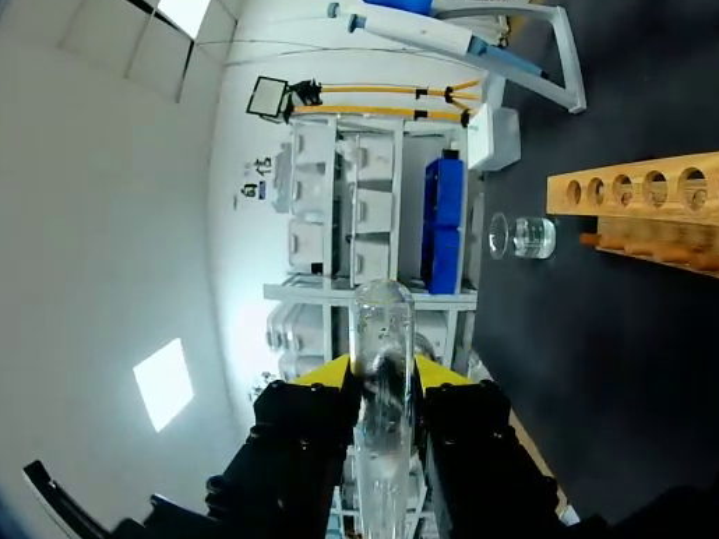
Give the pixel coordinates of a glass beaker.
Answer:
[522, 236]

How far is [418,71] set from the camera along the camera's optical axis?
202.3 centimetres

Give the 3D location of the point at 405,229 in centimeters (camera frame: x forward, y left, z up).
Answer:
(232.4, -36.7, 31.8)

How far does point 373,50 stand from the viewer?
2.02 metres

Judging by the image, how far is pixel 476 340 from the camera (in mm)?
686

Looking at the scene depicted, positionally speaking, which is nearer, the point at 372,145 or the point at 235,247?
the point at 372,145

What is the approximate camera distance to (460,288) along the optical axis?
1962 millimetres

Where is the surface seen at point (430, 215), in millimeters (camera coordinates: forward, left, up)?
(2104, -523, 395)

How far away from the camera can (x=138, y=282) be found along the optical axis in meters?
1.64

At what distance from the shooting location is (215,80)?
2.10 metres

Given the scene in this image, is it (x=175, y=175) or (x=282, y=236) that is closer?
(x=175, y=175)

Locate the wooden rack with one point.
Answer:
(714,218)

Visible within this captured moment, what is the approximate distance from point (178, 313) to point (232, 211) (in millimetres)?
1013

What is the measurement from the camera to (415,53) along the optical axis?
1.99 meters

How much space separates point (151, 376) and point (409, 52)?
3.30m

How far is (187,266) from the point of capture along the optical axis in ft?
7.31

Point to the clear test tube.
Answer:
(384, 330)

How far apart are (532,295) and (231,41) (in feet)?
10.67

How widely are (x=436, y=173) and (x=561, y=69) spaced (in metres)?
1.76
